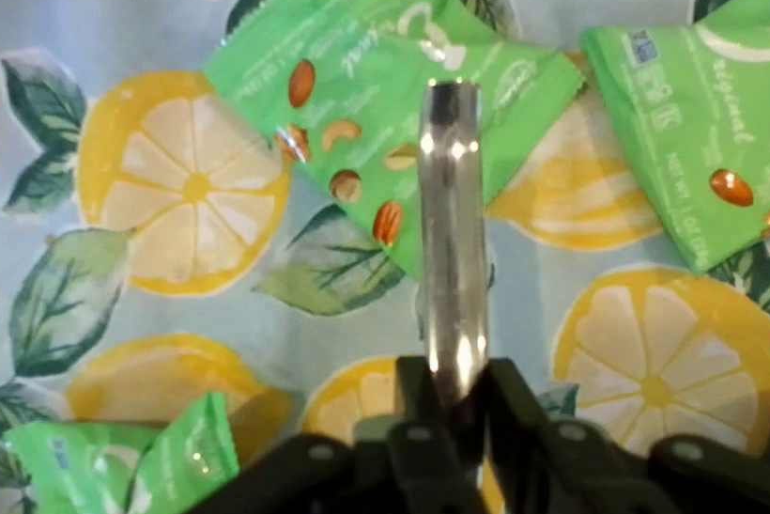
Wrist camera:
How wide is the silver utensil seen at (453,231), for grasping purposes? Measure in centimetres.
1.5 centimetres
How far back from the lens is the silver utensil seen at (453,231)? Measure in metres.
0.159 metres
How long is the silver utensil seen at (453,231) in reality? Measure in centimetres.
7.5 centimetres
